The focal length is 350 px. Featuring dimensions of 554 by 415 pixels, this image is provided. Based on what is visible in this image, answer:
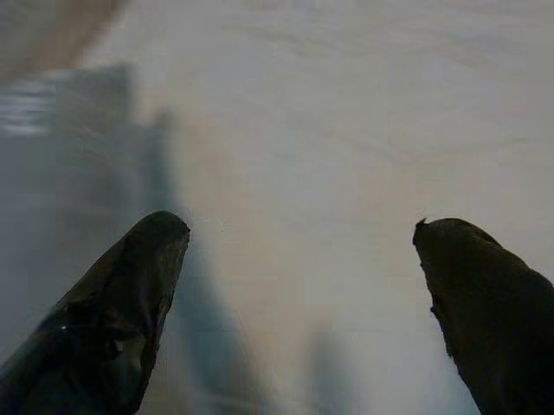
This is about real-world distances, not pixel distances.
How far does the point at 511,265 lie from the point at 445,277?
16 millimetres

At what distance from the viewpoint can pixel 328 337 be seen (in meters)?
0.22

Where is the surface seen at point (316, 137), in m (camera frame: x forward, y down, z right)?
(0.329, -0.063, 0.036)

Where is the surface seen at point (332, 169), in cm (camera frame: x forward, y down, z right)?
(30.0, -3.0, 4.7)

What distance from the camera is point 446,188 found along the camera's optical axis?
25.3cm

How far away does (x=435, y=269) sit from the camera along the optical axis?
0.09 metres

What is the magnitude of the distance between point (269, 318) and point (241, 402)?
0.174 feet

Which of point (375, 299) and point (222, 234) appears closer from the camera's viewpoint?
point (375, 299)

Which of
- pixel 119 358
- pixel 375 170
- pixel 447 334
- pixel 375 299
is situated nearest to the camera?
pixel 119 358

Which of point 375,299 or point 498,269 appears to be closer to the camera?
point 498,269

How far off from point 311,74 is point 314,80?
0.046 feet

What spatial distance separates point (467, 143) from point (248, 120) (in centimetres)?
21.3

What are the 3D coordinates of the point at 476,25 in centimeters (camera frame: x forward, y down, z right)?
(34.4, -17.6, 19.6)

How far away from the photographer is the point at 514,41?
315 millimetres

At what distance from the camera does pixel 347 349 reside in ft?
0.70

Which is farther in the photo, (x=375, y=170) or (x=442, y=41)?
(x=442, y=41)

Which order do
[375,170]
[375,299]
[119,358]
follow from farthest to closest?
1. [375,170]
2. [375,299]
3. [119,358]

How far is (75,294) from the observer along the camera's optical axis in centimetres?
6.5

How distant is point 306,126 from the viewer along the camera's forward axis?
343 millimetres

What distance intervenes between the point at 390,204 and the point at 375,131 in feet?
0.26

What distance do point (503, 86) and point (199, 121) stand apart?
300 mm

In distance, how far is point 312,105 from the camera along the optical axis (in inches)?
14.12

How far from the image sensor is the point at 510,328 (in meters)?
0.06
